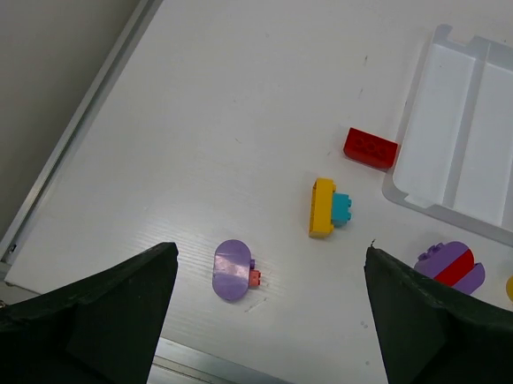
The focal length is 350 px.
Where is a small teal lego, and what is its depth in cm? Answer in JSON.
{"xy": [340, 216], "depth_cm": 39.0}
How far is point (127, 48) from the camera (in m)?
0.474
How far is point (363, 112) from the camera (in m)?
0.463
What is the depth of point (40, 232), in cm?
38.8
